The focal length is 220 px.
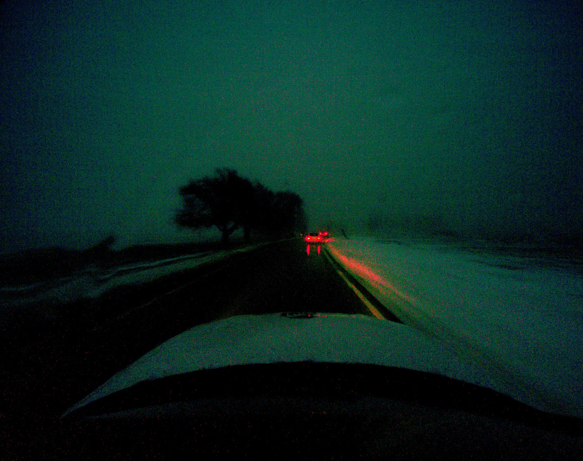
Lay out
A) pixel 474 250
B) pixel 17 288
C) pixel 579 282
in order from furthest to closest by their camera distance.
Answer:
pixel 474 250 > pixel 17 288 > pixel 579 282

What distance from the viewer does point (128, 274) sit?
870 centimetres

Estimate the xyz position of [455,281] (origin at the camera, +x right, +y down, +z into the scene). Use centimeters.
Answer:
(488, 157, 666)

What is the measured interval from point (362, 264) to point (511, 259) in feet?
28.2

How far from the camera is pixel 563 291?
18.4 feet

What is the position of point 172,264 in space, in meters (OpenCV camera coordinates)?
(-5.91, 1.67, 10.50)

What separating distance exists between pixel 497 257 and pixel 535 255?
7.71 feet

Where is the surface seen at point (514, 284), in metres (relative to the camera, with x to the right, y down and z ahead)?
(6.46, 1.60, 6.43)

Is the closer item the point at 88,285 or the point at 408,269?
the point at 88,285

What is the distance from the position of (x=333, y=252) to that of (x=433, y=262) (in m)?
6.26

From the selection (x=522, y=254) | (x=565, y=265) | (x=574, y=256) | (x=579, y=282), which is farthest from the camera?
(x=522, y=254)

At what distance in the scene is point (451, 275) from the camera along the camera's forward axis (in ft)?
24.1

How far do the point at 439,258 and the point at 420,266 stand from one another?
13.9 ft

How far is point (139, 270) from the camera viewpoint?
940 centimetres

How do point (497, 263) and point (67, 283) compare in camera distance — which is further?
point (497, 263)

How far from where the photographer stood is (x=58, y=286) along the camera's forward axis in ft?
22.4

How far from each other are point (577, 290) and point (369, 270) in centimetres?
513

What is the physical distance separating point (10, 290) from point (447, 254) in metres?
19.3

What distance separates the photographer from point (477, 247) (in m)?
18.0

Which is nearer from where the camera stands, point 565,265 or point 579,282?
point 579,282

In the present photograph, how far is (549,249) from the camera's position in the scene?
1491 centimetres

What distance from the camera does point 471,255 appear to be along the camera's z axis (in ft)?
42.5

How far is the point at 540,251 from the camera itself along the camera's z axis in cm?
1382
